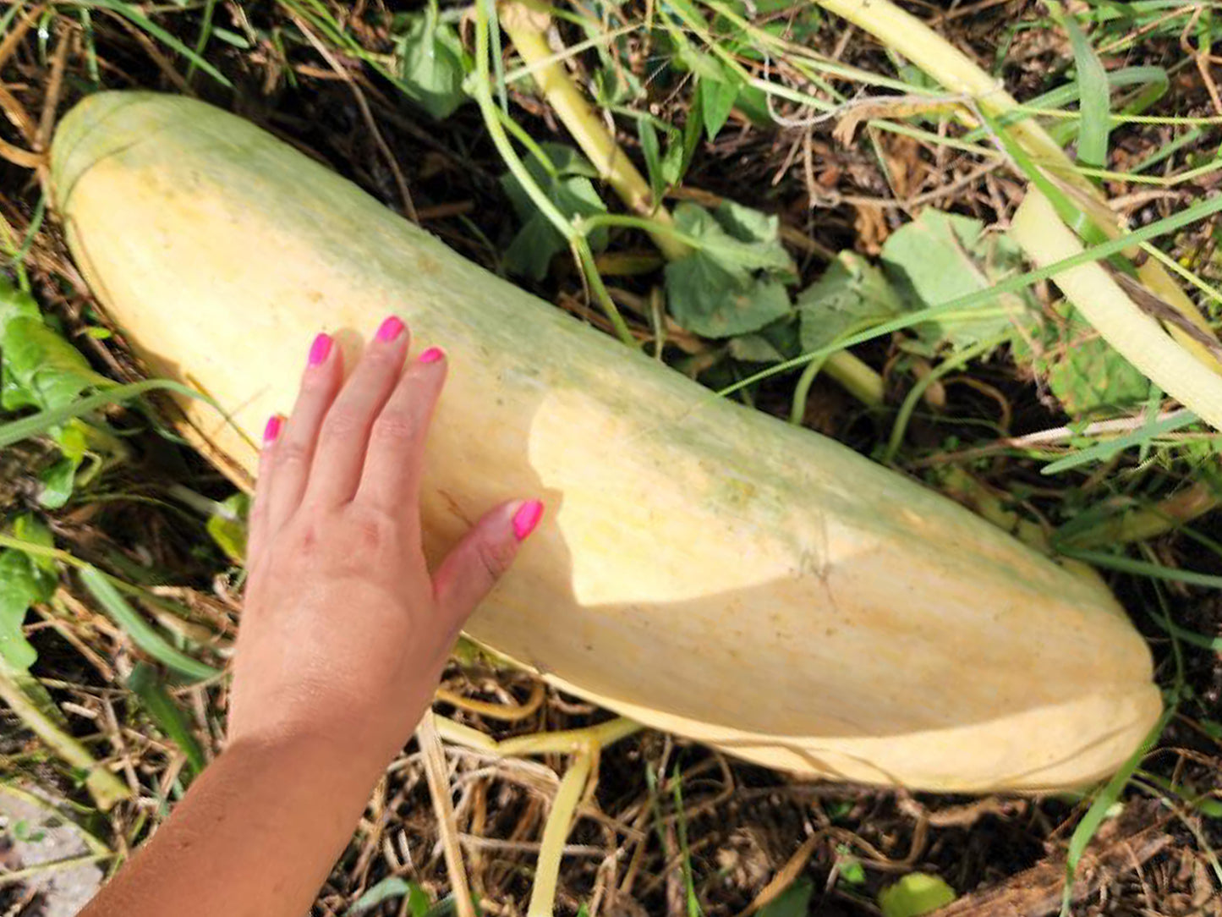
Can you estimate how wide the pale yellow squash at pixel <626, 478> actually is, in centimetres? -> My estimate is 13.9cm.
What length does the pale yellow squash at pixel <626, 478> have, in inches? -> I make the pale yellow squash at pixel <626, 478> about 20.5in.
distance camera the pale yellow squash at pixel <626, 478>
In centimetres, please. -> About 65.9cm from the camera.
